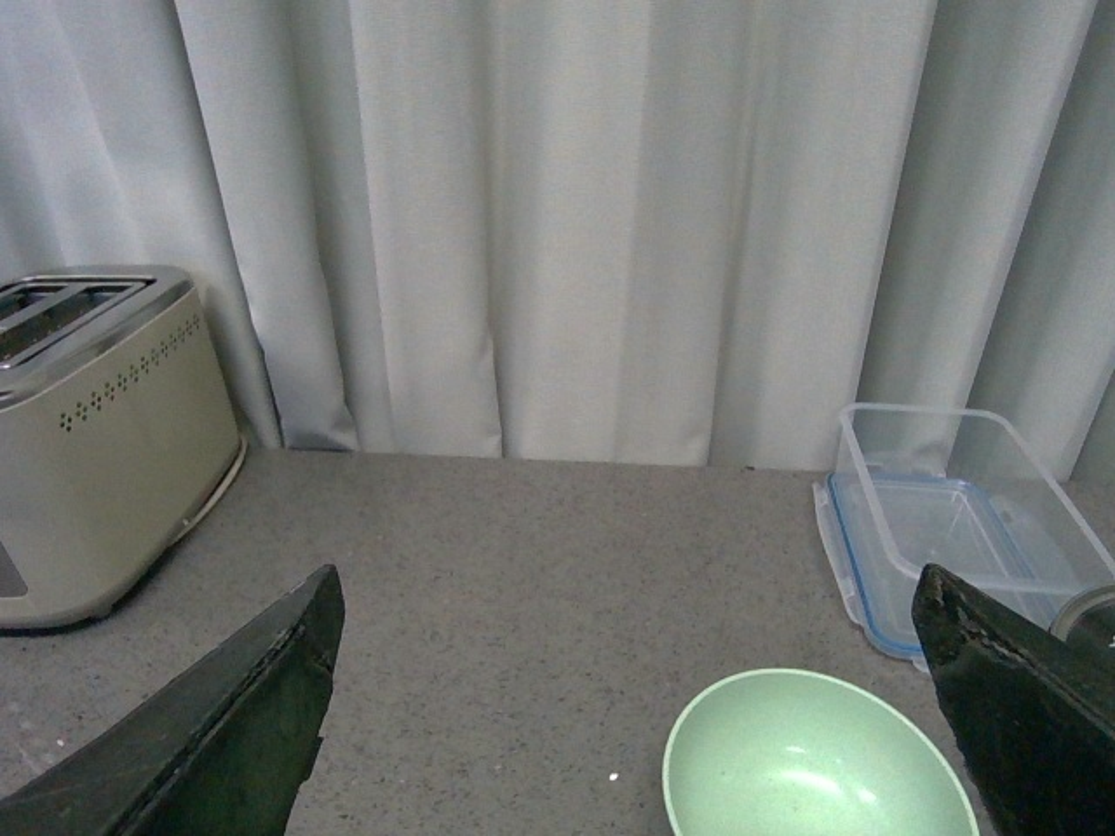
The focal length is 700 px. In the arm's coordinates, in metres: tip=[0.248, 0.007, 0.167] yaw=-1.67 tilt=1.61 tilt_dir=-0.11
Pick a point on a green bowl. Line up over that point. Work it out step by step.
Green bowl: pixel (819, 767)
Going straight down, the gripper lands: below the picture
Error right in the picture ≈ 0.123 m
Error up in the picture ≈ 0.160 m
Picture right, in the arm's axes = (cos(yaw), sin(yaw)) = (cos(-1.67), sin(-1.67)) = (-0.099, -0.995)
Picture up, in the arm's axes = (-sin(yaw), cos(yaw)) = (0.995, -0.099)
Move = error right * picture right + error up * picture up = 0.123 * (-0.099, -0.995) + 0.160 * (0.995, -0.099) = (0.147, -0.138) m
New position = tip + move = (0.248, 0.007) + (0.147, -0.138) = (0.395, -0.131) m
Distance to move = sqrt(0.147^2 + (-0.138)^2) = 0.202 m
Lined up before the move (within 0.02 m)? 0.202 >= 0.02, so no
